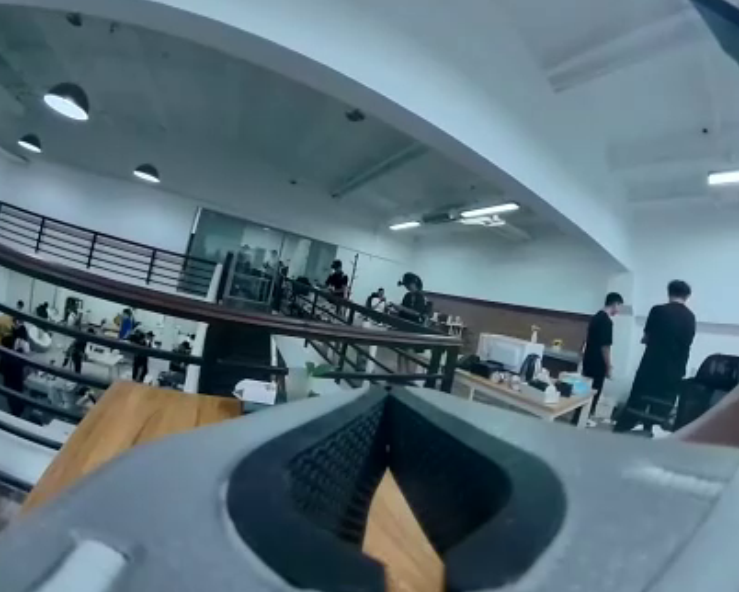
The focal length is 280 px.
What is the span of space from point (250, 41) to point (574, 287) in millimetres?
5108

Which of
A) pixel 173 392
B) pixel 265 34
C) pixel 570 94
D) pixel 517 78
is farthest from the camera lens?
pixel 570 94

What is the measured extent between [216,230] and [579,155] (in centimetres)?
638.0

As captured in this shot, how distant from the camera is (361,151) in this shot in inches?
174.20

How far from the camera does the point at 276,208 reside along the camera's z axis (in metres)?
5.542

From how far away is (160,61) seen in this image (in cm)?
250.7

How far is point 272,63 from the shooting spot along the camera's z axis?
104.6 centimetres

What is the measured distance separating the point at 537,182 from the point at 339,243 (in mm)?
4755

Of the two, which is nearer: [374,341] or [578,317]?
[374,341]

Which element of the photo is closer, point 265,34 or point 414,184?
point 265,34

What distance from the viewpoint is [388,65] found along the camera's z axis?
1.189m

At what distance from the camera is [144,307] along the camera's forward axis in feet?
3.041

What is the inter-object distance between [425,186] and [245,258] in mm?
4075

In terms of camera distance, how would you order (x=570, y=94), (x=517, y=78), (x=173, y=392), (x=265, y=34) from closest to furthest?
(x=173, y=392) < (x=265, y=34) < (x=517, y=78) < (x=570, y=94)

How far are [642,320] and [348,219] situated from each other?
229.90 inches

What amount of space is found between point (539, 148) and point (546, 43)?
3.475ft

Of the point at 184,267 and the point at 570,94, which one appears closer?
the point at 570,94

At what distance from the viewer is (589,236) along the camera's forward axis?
7.618 feet

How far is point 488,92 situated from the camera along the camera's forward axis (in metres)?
1.559

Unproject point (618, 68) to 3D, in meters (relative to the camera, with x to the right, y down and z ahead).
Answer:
(2.083, -1.844, 1.323)

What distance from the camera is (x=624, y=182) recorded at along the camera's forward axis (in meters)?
2.896

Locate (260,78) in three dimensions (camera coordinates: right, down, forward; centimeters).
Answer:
(-150.9, -279.5, 288.8)

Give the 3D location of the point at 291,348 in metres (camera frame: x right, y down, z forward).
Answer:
(-1.415, 0.964, 5.035)
